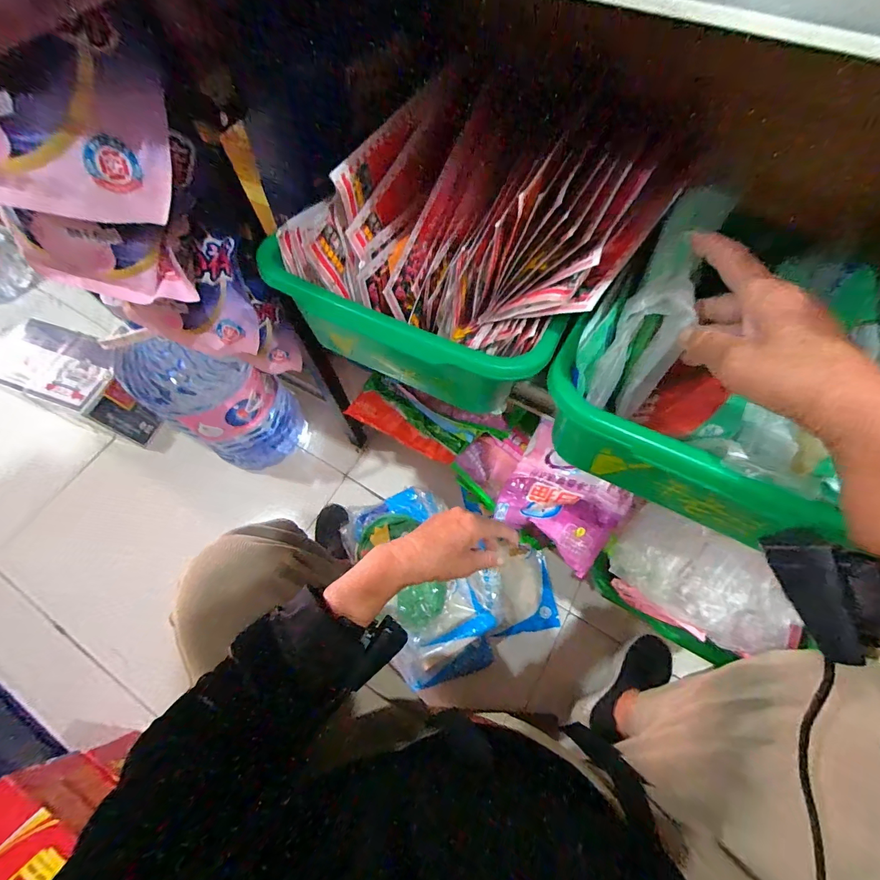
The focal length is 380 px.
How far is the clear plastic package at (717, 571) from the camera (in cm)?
47.1
